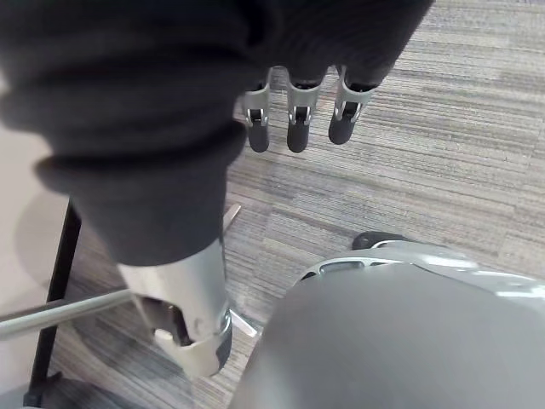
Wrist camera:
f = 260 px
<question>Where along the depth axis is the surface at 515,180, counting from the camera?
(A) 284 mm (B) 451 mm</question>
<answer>(B)</answer>
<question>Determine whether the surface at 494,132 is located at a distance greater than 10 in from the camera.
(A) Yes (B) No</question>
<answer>(A)</answer>
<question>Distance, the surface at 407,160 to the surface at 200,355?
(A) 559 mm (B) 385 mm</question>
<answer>(A)</answer>
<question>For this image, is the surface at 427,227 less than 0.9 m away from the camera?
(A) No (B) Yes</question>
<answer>(B)</answer>
